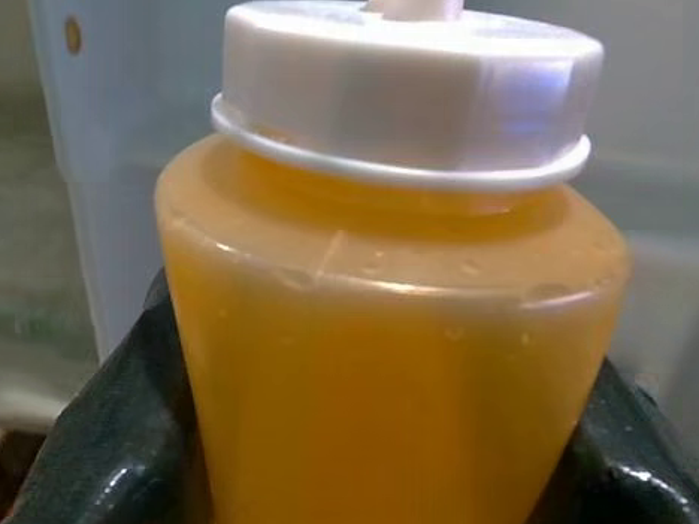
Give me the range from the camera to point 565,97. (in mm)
About 62mm.
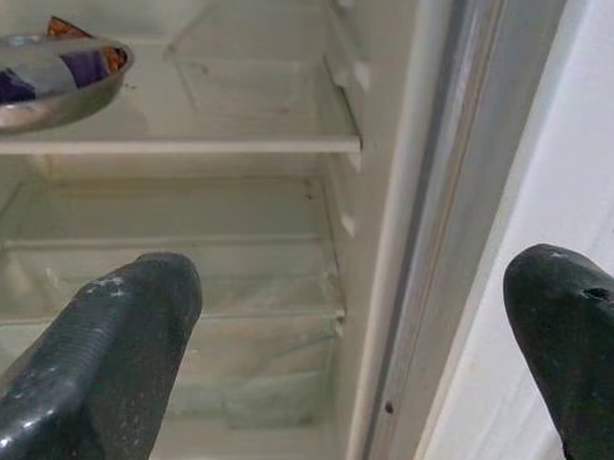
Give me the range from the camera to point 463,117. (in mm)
About 228mm.
